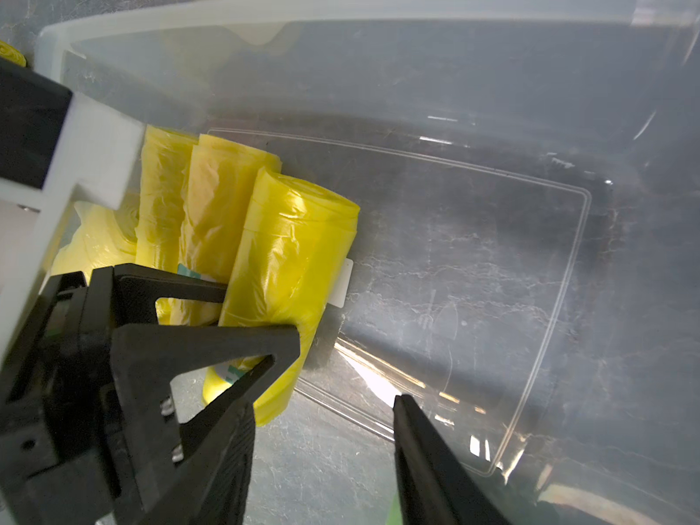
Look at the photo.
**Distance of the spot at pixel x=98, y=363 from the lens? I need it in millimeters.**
Approx. 97 mm

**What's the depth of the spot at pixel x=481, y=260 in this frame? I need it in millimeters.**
Approx. 165 mm

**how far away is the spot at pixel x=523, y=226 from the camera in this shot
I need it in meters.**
Approx. 0.158 m

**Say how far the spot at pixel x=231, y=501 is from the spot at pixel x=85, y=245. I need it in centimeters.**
Approx. 25.0 cm

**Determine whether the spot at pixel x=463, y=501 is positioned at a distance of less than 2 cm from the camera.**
No

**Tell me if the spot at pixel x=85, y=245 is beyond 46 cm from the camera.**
No

